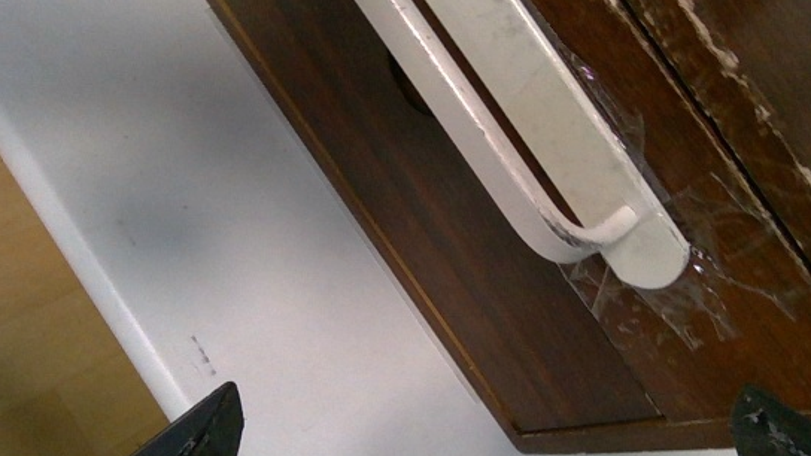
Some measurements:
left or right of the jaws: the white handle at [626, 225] Right
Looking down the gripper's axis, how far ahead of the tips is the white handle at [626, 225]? 83 millimetres
